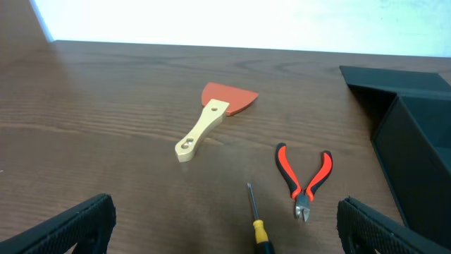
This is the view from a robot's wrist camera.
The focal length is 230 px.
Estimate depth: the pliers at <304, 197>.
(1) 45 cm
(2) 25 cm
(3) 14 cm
2
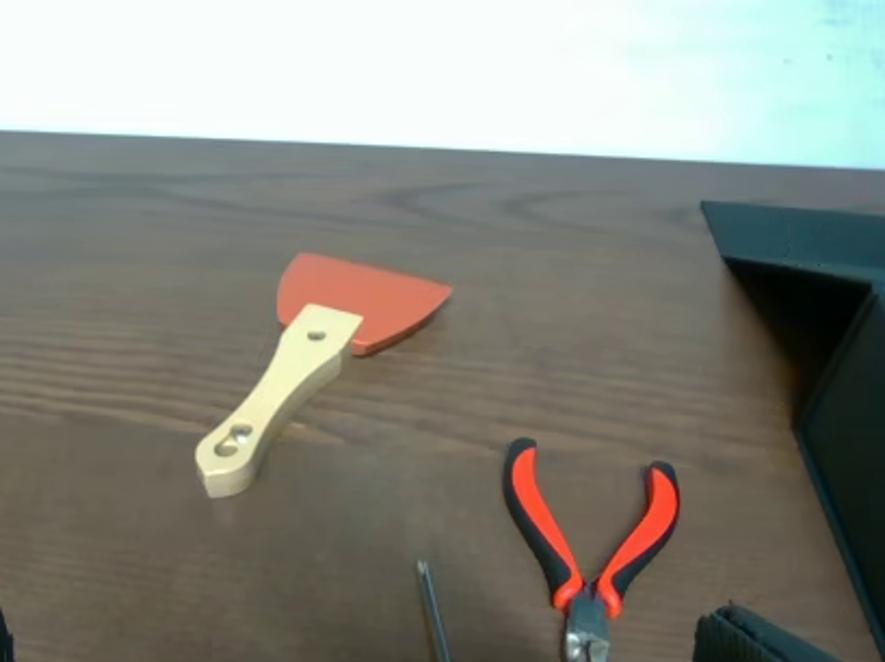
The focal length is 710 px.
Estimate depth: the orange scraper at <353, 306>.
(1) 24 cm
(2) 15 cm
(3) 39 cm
3
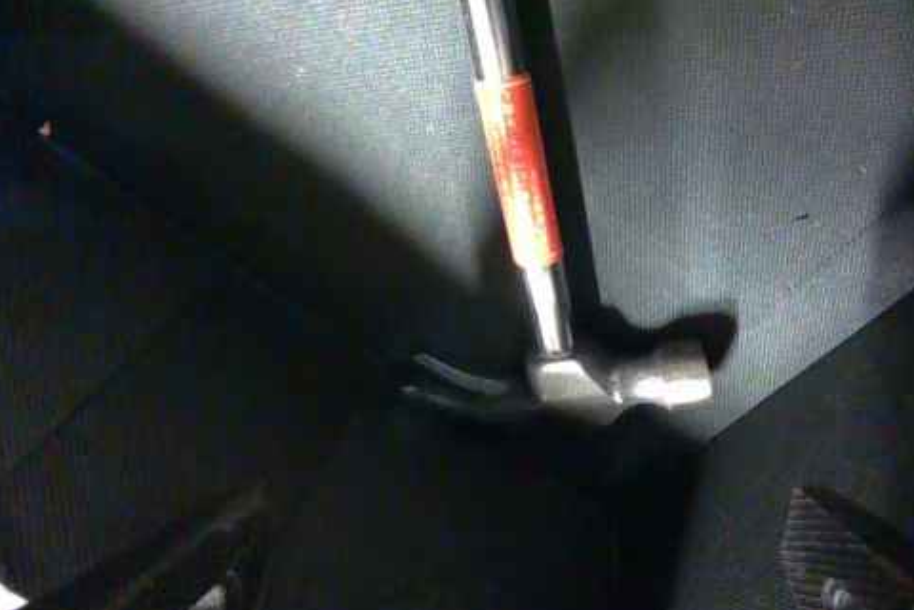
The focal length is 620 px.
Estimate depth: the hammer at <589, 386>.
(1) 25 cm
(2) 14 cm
2
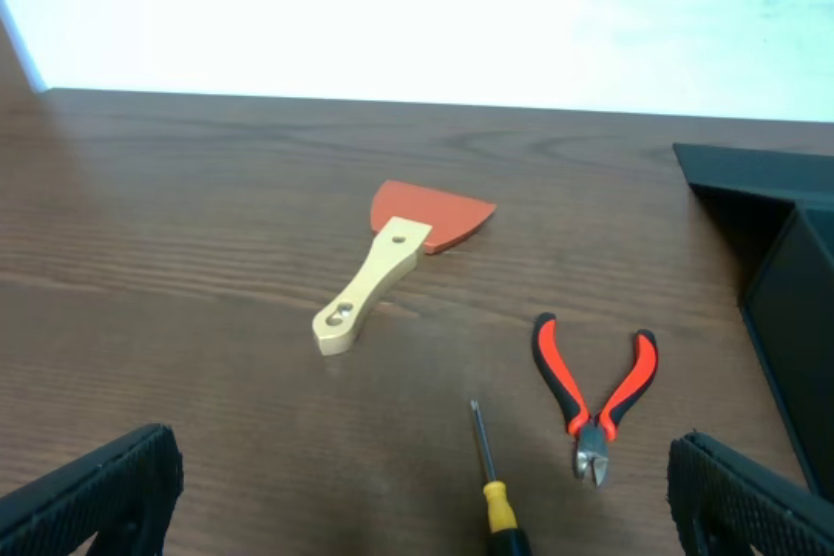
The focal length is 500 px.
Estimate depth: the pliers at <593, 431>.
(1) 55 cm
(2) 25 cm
2
